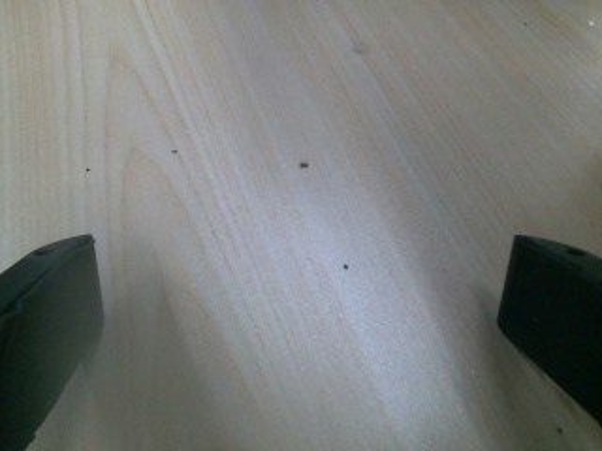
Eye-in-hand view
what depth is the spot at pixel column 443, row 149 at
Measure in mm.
The camera is 123mm from the spot at pixel column 443, row 149.

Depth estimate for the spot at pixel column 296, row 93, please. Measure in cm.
The spot at pixel column 296, row 93 sits about 12.9cm away.

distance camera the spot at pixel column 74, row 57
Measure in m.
About 0.130m from the camera.

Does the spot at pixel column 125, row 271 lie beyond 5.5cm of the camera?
Yes.

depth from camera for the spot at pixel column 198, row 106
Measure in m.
It's 0.124m away.

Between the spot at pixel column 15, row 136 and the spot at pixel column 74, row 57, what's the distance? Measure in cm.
Around 3.5cm, point to point.

